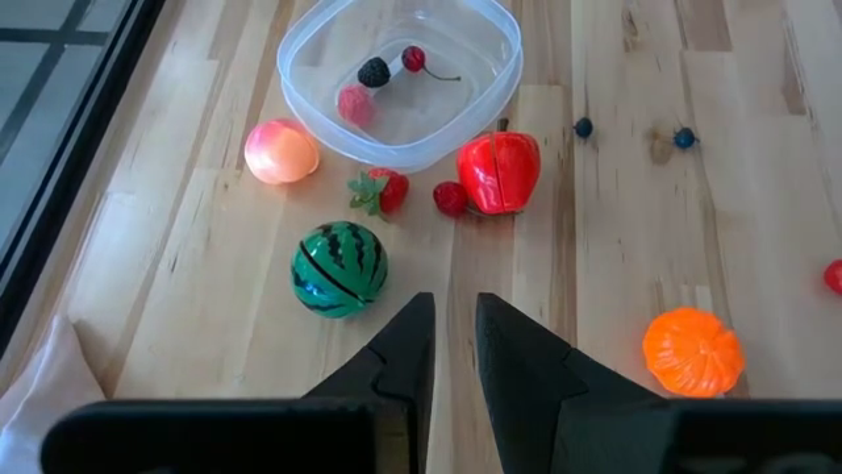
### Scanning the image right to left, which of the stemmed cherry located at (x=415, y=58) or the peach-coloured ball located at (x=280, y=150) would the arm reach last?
The peach-coloured ball.

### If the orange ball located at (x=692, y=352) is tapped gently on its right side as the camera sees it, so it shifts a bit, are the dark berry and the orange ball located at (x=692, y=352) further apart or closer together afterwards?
Closer together.

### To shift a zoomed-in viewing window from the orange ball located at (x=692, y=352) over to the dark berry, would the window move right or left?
Left.

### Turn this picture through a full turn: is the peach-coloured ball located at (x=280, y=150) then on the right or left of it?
Left.

